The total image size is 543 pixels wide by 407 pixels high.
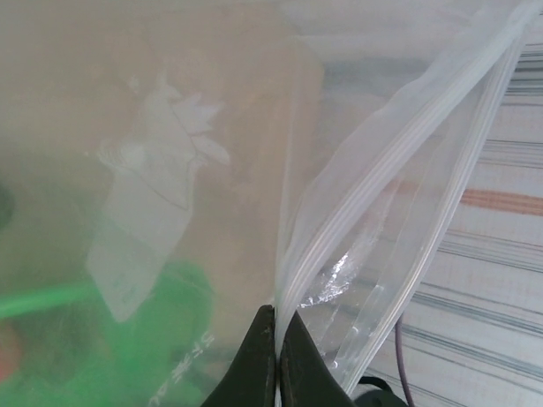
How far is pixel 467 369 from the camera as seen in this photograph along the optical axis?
0.668 m

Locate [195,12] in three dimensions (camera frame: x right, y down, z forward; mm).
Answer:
(-100, -252, 449)

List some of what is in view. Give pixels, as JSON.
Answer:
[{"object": "zipper strip", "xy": [380, 182]}]

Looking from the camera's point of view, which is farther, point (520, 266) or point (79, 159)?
point (520, 266)

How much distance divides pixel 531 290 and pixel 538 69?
1.370ft

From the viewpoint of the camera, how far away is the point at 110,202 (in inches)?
15.20

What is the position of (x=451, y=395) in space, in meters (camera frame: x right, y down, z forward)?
(0.357, 0.381, 0.676)

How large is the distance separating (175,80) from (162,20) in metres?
0.070

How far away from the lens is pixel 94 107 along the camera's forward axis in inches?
14.18

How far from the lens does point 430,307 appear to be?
2.330ft

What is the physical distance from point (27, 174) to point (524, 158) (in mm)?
796

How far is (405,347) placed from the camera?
72.5 centimetres

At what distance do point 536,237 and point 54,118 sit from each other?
78.4 centimetres

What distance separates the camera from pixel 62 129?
1.104 ft

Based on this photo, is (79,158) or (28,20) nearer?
(28,20)

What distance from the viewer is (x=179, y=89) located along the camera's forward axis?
17.16 inches

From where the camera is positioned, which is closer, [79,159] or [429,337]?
[79,159]

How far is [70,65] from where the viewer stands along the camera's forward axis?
0.333 m
